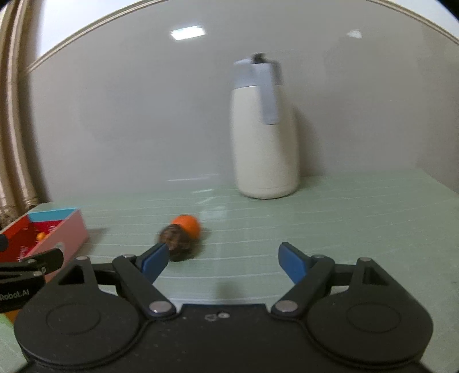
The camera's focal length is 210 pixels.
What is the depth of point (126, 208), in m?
0.430
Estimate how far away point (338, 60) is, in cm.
38.5
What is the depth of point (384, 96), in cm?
39.5
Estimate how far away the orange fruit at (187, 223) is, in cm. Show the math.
Real size ≈ 3.8 cm
Endpoints: (177, 216), (200, 233)
Size in the image = √((200 − 177)² + (233 − 216)²) = 29 px
Distance = focal length × real size / size in the image = 210 × 3.8 / 29 = 27.5 cm
